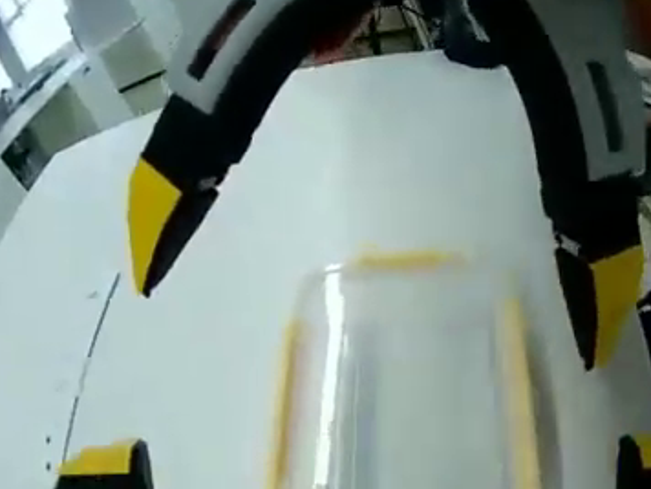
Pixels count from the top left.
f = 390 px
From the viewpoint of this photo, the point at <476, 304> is 12 in away.
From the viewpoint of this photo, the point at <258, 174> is 19 in away.
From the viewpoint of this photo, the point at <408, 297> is 13 in away.
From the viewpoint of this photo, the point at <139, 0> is 120 in away.
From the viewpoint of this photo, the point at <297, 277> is 15 in away.
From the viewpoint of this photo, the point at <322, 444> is 10 in away.
